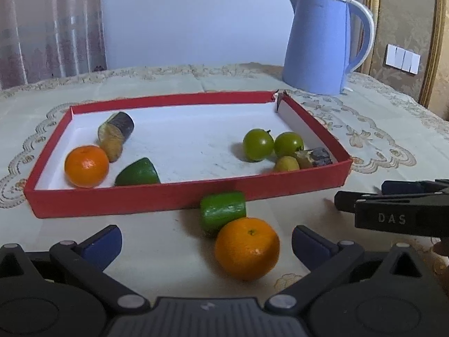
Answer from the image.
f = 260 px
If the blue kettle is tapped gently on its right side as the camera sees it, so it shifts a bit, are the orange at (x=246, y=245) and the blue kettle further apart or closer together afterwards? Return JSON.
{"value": "closer together"}
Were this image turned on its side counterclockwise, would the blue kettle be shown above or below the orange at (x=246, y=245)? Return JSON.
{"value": "above"}
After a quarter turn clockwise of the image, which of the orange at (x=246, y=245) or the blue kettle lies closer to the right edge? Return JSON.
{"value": "the blue kettle"}
